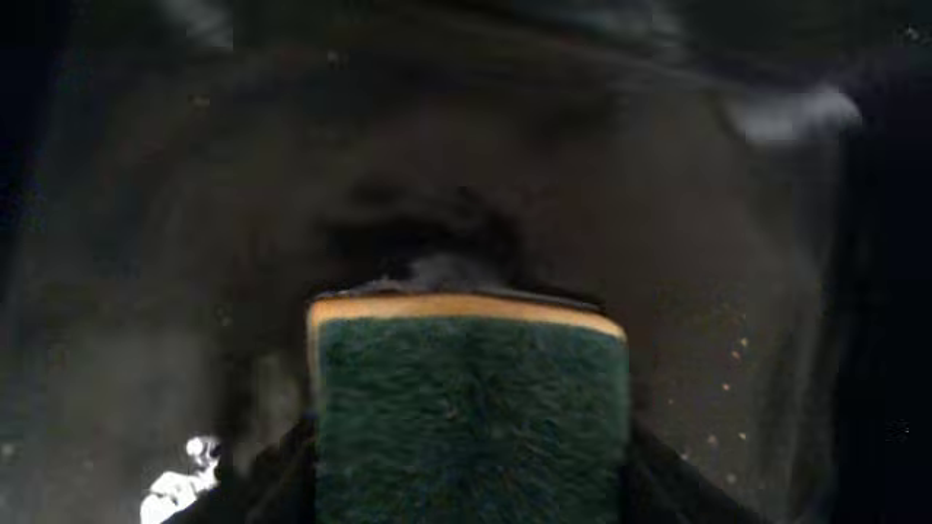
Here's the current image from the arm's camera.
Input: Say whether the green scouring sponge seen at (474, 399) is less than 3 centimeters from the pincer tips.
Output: Yes.
